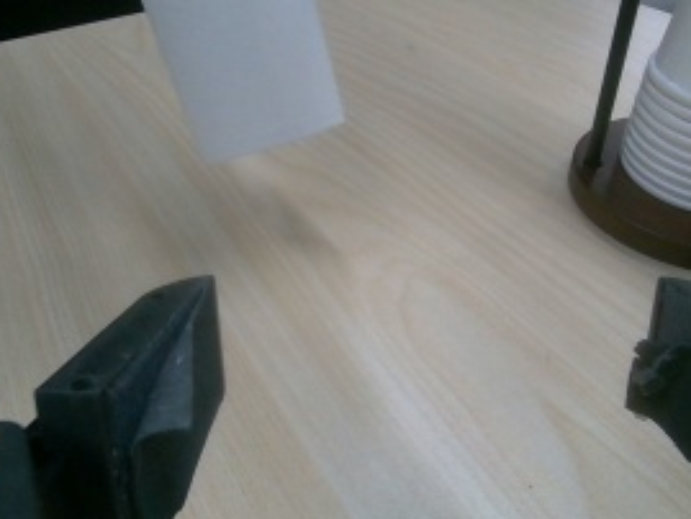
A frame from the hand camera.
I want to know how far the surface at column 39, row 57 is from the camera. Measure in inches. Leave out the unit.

15

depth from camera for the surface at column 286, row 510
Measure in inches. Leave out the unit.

6

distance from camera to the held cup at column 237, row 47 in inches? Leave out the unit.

7

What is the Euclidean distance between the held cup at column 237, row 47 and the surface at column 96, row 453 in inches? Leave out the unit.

5

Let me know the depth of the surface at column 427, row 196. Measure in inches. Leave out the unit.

10

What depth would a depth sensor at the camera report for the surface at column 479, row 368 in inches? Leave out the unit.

7

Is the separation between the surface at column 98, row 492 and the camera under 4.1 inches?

Yes

